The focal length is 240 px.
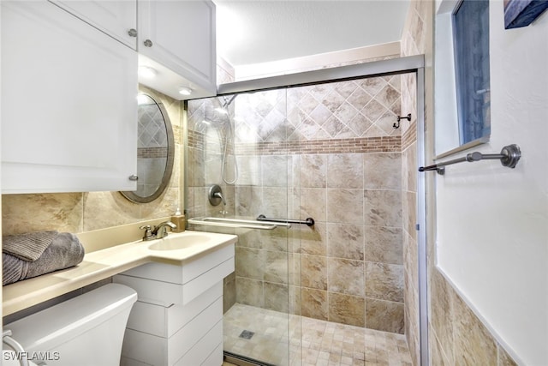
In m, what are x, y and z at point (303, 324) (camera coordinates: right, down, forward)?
(0.27, 1.29, 2.17)

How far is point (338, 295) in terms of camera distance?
7.15 feet

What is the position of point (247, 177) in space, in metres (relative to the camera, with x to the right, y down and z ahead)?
(-0.19, -0.04, 1.68)

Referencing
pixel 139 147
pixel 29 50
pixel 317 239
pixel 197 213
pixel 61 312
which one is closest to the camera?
pixel 29 50

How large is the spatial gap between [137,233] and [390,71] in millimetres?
1837

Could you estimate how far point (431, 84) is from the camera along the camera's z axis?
1.15 metres

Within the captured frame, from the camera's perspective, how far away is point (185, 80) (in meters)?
1.47

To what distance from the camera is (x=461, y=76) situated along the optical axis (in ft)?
2.93

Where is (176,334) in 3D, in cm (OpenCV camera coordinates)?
(-52, 81, 127)

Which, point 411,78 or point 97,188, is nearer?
point 97,188

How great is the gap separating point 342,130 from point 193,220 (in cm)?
150

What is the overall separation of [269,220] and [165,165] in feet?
2.80

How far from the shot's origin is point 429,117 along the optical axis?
1190 mm

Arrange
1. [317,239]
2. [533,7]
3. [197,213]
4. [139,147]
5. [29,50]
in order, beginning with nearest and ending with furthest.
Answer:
[533,7] < [29,50] < [139,147] < [197,213] < [317,239]

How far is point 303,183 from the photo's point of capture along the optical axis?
2273mm

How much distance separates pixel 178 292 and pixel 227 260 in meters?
0.40

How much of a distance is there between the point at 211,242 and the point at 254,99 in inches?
39.8

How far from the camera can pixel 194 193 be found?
1.84 meters

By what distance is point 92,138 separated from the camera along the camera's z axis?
992 mm

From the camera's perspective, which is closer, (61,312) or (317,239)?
(61,312)

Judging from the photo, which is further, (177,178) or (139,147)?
(177,178)

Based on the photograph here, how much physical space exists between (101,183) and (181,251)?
0.52m

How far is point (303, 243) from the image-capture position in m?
2.28
